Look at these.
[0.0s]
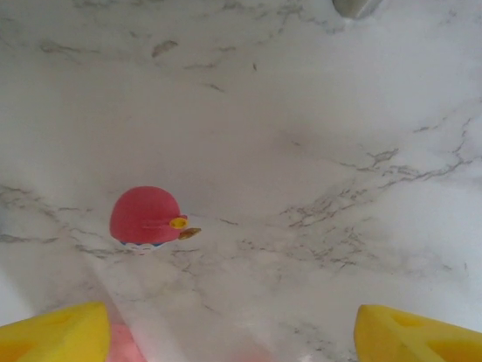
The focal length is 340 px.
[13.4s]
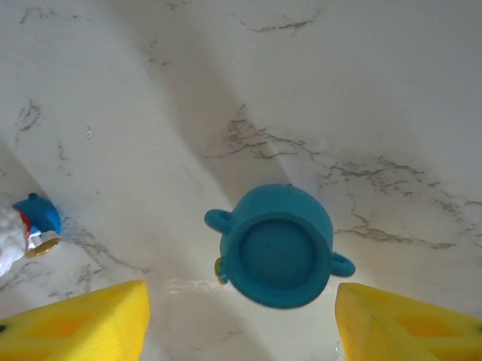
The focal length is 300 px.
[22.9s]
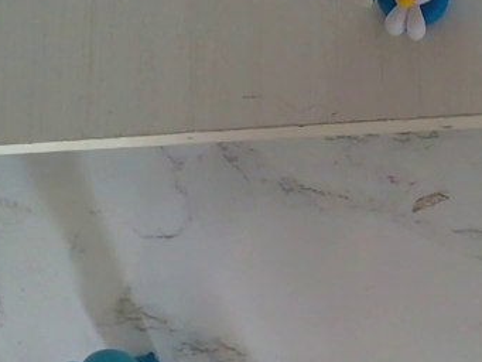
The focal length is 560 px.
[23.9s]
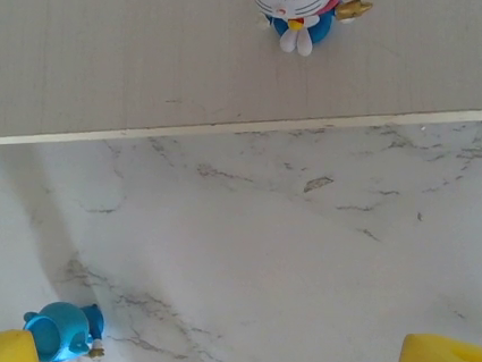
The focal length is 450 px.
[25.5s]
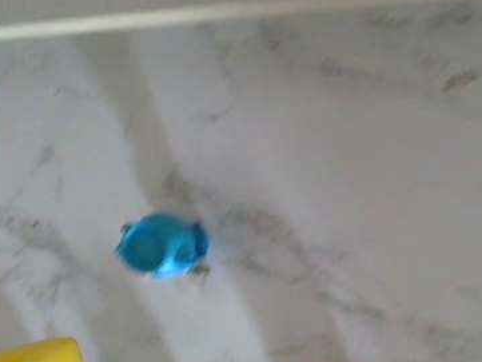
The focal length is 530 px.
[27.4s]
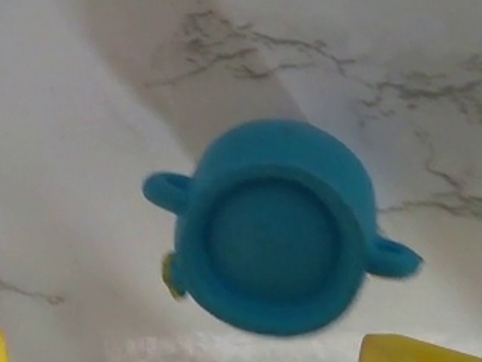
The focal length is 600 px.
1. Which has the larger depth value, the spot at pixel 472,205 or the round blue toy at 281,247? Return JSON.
{"answer": "spot at pixel 472,205"}
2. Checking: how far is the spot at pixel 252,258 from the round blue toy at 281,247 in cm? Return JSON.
{"answer_cm": 0.4}
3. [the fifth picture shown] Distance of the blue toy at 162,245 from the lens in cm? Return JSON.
{"answer_cm": 22.3}
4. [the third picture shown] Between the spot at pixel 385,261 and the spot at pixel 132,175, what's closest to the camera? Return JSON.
{"answer": "spot at pixel 385,261"}
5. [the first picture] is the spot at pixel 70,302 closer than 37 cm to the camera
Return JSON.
{"answer": true}
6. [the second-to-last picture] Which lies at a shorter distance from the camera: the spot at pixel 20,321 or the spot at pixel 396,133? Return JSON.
{"answer": "spot at pixel 396,133"}
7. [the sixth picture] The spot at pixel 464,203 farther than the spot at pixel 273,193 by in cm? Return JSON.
{"answer_cm": 3.8}
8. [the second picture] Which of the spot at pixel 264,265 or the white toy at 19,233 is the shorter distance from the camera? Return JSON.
{"answer": "spot at pixel 264,265"}
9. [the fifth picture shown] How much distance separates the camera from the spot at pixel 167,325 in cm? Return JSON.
{"answer_cm": 27.1}
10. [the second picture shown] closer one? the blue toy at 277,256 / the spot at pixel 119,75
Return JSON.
{"answer": "blue toy at 277,256"}
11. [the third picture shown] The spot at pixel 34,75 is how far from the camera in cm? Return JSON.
{"answer_cm": 21.3}
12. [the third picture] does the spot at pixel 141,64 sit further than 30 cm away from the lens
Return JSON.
{"answer": false}
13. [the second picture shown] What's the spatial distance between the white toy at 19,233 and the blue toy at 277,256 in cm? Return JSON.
{"answer_cm": 8.9}
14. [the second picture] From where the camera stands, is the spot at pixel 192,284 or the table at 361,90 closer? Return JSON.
{"answer": "table at 361,90"}
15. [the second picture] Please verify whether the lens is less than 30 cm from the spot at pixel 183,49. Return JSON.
{"answer": true}
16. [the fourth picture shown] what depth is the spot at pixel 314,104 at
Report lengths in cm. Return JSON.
{"answer_cm": 16.0}
